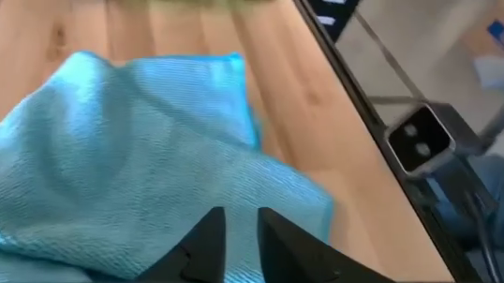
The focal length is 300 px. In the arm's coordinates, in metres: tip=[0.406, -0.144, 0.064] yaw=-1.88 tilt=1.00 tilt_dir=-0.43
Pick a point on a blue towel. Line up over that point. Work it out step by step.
Blue towel: at (123, 151)
Where the gripper would land: (210, 282)
Offset right in the image ≈ -0.060 m
Offset up in the image ≈ 0.071 m
Image right, in the arm's axes = (cos(yaw), sin(yaw)) = (cos(-1.88), sin(-1.88)) = (-0.304, -0.953)
Image up, in the arm's axes = (-sin(yaw), cos(yaw)) = (0.953, -0.304)
Move = offset right · image right + offset up · image up = -0.060 · (-0.304, -0.953) + 0.071 · (0.953, -0.304) = (0.086, 0.036) m
Target = tip + move = (0.406, -0.144) + (0.086, 0.036) = (0.492, -0.108) m
Length of the move = √(0.086² + 0.036²) = 0.093 m
Lined up before moving (within 0.02 m)? 0.093 ≥ 0.02, so no
